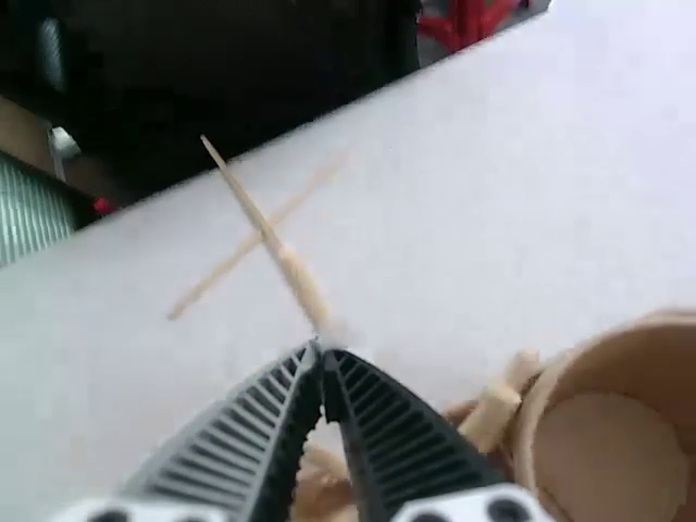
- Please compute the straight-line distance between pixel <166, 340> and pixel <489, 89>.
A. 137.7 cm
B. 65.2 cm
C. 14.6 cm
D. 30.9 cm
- D
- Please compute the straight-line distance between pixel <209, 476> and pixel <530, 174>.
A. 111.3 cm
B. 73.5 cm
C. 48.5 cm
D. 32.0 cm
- D
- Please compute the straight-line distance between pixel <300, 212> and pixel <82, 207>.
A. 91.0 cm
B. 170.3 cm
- A
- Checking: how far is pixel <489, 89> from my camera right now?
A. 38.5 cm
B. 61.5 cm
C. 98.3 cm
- A
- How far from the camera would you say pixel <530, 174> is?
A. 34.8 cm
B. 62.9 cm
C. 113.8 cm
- A
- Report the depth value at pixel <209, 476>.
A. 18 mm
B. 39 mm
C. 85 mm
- C
